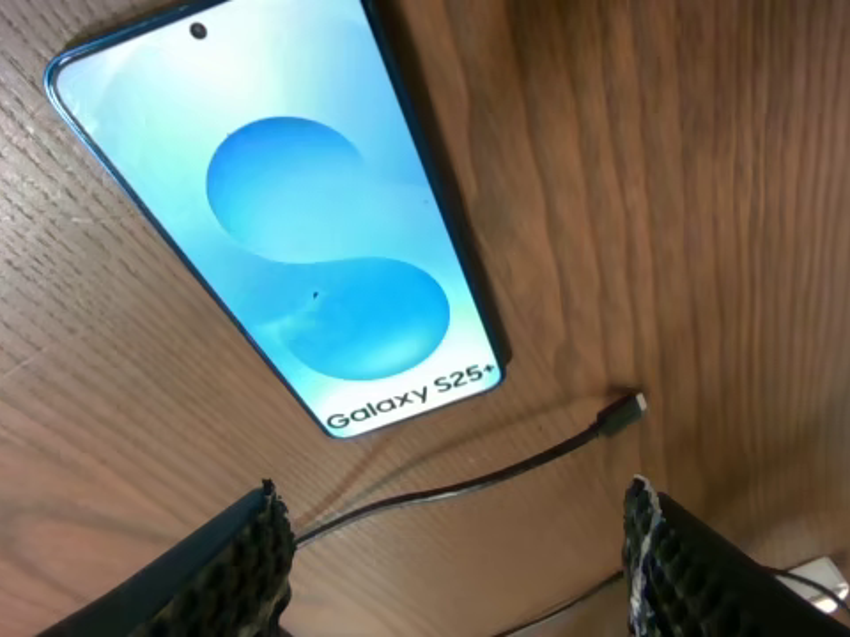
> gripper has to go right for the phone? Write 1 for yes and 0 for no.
0
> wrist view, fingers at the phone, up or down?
up
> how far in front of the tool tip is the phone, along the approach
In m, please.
0.075 meters
